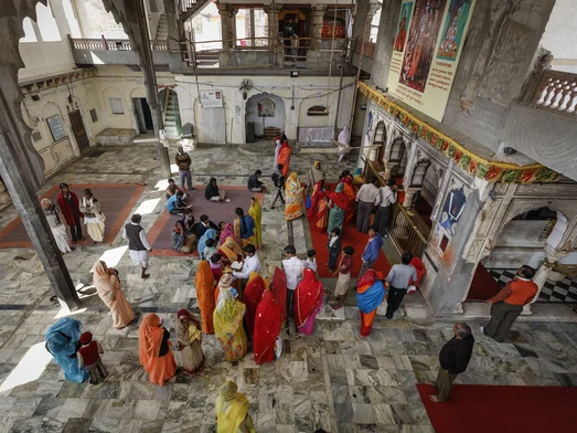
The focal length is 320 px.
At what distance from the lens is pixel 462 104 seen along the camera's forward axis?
18.4ft

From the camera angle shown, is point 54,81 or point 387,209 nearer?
point 387,209

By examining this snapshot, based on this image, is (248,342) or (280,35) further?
(280,35)

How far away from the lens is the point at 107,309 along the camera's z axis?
6.19m

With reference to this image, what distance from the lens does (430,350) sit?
576cm

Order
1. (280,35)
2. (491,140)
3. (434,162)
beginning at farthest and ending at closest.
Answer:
(280,35) > (434,162) > (491,140)

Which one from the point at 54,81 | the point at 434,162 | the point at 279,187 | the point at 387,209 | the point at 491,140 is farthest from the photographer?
the point at 54,81

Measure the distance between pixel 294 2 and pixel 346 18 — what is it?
3045mm

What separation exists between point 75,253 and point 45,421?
14.3 ft

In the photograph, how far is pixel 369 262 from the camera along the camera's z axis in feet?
21.7

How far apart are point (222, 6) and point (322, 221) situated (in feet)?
36.7

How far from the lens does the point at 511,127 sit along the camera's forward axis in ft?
14.9

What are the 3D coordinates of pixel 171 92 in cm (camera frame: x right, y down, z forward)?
(-620, -656, 1683)

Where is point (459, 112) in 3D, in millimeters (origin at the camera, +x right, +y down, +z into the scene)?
(2909, -1783, 5714)

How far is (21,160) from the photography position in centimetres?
494

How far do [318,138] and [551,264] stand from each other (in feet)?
35.2

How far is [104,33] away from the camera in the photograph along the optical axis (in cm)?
1509

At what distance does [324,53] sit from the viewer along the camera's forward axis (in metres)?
13.9

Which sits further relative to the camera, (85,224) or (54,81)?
(54,81)

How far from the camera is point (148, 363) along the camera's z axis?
4.76 metres

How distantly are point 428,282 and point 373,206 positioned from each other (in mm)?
2481

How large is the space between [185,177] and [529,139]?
9.03 meters

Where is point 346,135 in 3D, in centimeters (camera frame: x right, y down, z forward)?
(242, -340, 1377)
